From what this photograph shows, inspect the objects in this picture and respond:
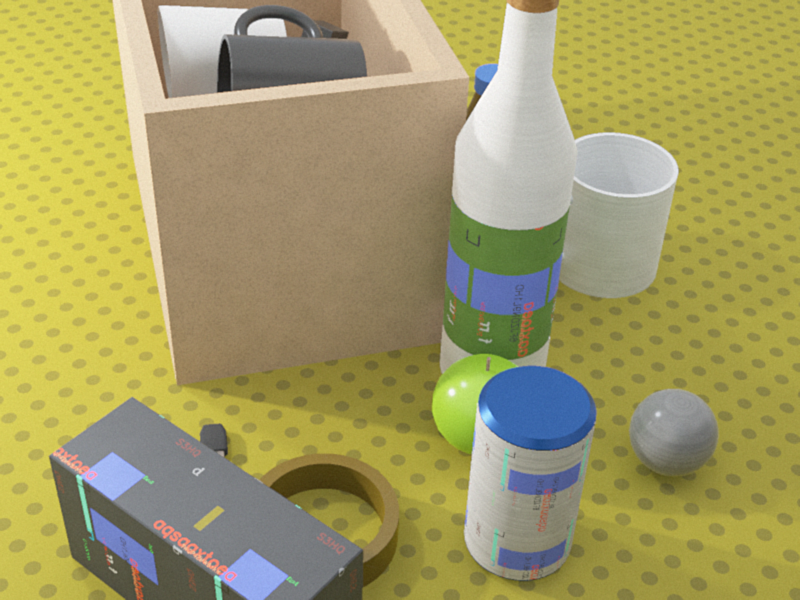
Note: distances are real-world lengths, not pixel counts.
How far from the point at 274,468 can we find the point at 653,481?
248 millimetres

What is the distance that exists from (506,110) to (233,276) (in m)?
0.216

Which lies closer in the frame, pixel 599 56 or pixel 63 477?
pixel 63 477

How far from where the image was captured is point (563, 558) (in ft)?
2.357

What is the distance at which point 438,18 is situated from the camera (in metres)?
1.283

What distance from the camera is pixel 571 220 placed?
90.2cm

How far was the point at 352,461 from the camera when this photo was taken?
2.480ft

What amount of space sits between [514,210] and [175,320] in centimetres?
24.2

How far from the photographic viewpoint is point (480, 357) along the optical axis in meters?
0.781

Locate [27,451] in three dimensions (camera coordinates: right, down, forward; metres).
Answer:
(-0.245, 0.100, 0.786)

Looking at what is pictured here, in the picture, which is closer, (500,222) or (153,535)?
(153,535)

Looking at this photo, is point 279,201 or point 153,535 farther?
point 279,201

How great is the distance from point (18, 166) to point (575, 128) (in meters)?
0.505

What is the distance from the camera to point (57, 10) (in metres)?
1.269

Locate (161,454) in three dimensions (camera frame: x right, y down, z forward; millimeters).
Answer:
(-133, 86, 665)

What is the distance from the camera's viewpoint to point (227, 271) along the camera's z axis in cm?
78.7

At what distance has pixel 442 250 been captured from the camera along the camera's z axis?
2.708 feet
